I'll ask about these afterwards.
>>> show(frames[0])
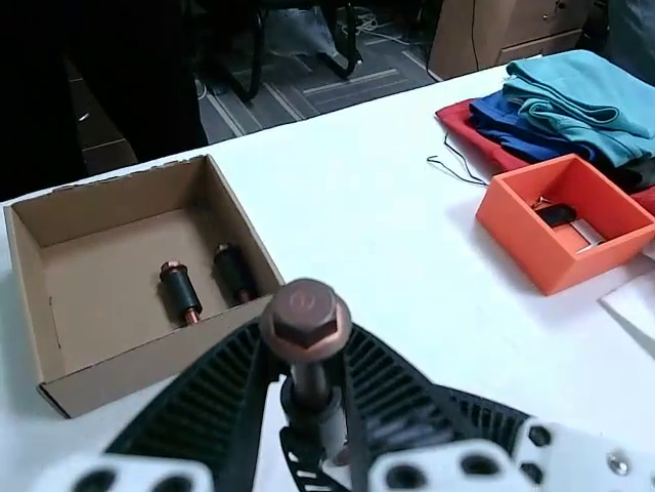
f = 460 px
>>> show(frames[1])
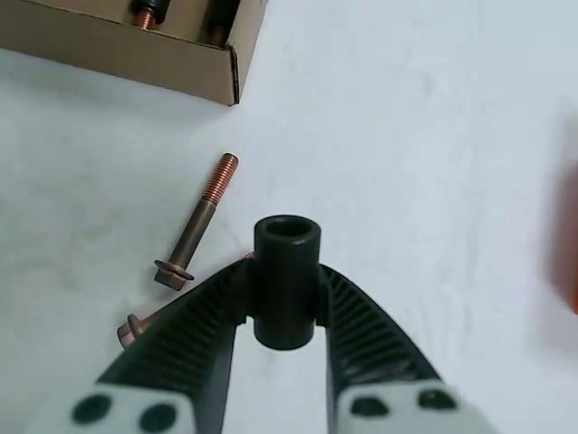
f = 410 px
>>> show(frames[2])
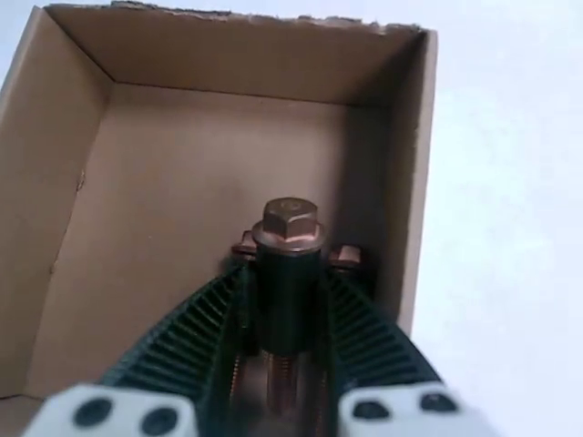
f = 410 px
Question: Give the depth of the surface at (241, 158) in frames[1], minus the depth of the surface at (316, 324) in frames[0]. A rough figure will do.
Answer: 119 mm

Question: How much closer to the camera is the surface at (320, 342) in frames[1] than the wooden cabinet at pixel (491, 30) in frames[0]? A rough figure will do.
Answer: 1383 mm

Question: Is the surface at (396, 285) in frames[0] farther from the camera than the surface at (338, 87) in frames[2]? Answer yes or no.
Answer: yes

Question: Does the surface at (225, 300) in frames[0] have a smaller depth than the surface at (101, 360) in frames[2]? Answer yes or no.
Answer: no

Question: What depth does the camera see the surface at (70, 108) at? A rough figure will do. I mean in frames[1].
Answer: roughly 223 mm

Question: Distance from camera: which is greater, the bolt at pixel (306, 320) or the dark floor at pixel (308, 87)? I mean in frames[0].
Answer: the dark floor

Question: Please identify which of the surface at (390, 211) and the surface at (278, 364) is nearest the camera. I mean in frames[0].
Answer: the surface at (278, 364)

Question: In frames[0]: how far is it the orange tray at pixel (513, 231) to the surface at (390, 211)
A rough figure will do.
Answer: roughly 108 mm

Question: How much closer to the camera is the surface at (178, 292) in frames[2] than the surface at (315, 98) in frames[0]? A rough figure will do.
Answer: 1485 mm

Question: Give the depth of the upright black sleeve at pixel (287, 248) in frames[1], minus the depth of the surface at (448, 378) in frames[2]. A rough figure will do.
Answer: -44 mm

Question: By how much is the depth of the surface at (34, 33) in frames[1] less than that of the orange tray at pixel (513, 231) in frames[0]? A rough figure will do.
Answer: 196 mm

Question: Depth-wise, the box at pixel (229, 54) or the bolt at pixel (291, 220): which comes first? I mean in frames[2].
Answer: the bolt

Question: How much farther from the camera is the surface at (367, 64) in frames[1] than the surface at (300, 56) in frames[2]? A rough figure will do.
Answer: 76 mm

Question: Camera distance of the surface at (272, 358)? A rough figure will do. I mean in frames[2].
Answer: roughly 135 mm

